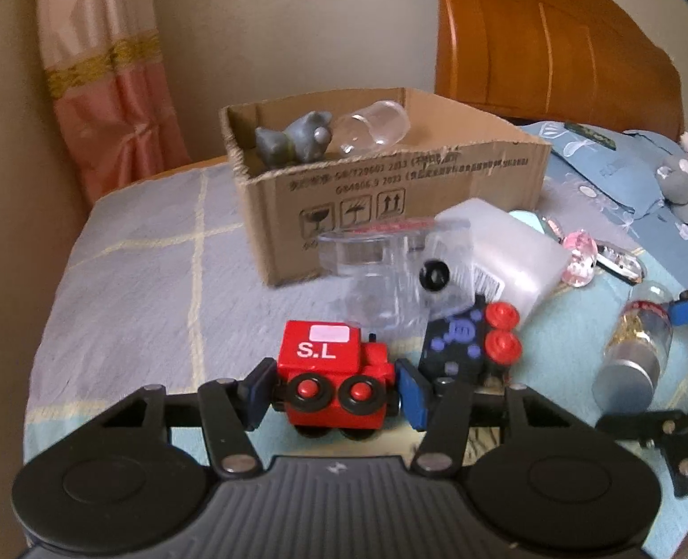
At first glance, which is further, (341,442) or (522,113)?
(522,113)

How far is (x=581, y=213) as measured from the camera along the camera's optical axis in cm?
29.5

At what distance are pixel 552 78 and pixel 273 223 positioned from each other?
3.458ft

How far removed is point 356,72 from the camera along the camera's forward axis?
2.638ft

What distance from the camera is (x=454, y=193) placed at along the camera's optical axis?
0.216 metres

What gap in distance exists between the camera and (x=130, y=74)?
15.93 inches

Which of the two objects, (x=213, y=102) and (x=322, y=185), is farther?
(x=213, y=102)

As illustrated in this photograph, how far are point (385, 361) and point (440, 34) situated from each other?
90.0 cm

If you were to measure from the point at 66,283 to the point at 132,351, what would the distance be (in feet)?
0.397

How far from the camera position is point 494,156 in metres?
0.209

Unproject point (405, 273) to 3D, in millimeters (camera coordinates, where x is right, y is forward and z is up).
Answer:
(26, 140, 3)

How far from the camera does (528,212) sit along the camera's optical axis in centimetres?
24.6

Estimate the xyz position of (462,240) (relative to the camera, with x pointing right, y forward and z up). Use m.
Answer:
(0.054, 0.145, 0.018)

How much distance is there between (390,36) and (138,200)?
2.715 ft

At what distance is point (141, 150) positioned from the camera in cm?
49.8

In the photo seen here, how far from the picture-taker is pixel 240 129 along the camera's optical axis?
1.146ft

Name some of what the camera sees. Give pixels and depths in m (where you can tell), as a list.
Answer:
- clear jar (376,126)
- box (385,184): 0.190 m
- red train (336,375): 0.128 m

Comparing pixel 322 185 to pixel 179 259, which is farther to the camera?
pixel 179 259
